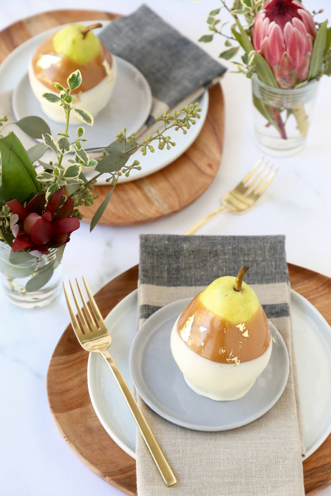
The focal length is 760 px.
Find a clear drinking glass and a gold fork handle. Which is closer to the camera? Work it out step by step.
Clear drinking glass: at (282, 116), depth ≈ 90.5 cm
Gold fork handle: at (141, 421), depth ≈ 64.3 cm
Comparison: 64.3 < 90.5
Closer to the camera: gold fork handle
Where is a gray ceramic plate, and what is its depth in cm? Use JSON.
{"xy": [179, 395], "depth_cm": 66.1}
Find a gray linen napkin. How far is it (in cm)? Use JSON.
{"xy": [162, 58], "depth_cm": 99.9}
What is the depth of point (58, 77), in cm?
86.4
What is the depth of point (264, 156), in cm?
93.3
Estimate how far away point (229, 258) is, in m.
0.756
